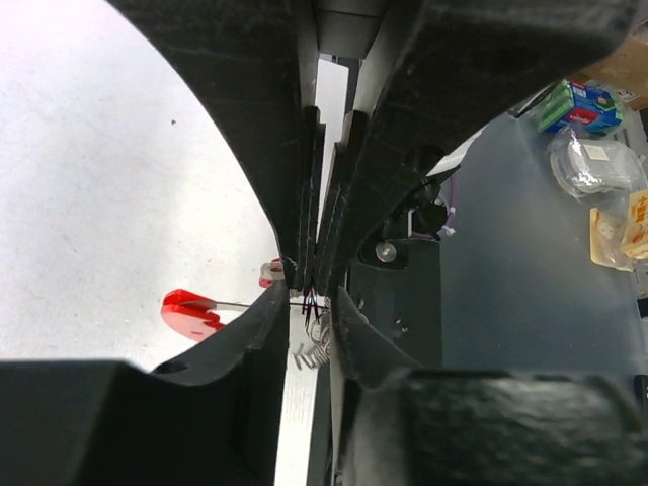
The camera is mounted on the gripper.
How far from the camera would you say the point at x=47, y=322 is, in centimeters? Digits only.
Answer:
40.3
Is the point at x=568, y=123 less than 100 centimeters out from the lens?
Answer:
Yes.
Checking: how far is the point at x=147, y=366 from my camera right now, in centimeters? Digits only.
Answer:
41.6
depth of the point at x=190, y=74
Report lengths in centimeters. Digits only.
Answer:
6.1
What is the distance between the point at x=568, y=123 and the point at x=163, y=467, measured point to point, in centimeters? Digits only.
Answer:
83.6
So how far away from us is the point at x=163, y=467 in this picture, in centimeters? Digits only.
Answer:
2.9
